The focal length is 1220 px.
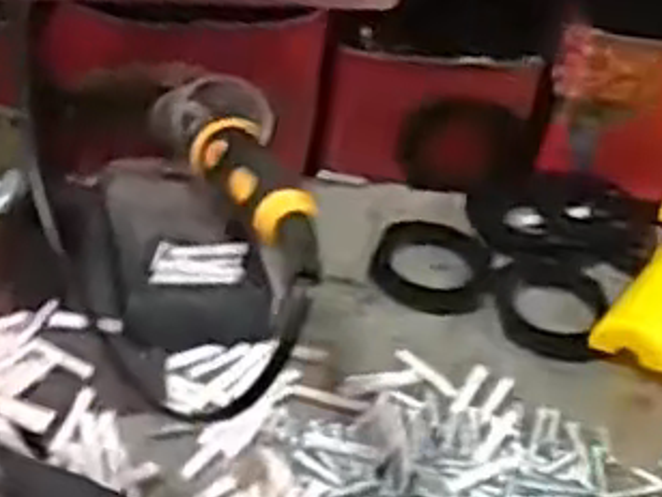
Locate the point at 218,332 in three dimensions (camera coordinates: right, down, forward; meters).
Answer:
(-0.044, 0.033, 0.478)

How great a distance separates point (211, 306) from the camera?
1.587ft

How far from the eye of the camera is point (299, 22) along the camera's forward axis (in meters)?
0.53

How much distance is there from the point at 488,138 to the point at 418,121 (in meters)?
0.04

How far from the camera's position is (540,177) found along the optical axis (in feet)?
1.95

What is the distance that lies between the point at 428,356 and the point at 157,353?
4.25 inches

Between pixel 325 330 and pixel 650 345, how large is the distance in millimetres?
127

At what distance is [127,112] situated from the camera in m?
0.53

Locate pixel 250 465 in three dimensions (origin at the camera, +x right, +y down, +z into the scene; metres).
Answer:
(-0.028, 0.076, 0.428)

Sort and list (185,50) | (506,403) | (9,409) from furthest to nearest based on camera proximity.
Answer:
(185,50)
(506,403)
(9,409)

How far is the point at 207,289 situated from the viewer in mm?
489

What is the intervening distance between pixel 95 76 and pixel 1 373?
144mm

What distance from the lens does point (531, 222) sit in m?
0.57

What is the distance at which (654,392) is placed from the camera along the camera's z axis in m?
0.49

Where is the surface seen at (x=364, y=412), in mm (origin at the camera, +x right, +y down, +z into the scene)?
(12, 60, 457)

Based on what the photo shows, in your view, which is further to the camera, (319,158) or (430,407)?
(319,158)

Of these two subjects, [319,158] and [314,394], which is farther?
[319,158]

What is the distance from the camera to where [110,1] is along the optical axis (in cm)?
49.5

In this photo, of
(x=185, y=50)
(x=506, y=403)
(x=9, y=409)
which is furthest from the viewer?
(x=185, y=50)

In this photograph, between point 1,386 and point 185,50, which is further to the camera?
point 185,50

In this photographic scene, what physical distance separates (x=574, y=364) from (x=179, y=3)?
0.717ft

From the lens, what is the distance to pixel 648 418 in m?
0.48

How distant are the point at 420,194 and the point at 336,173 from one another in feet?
0.13
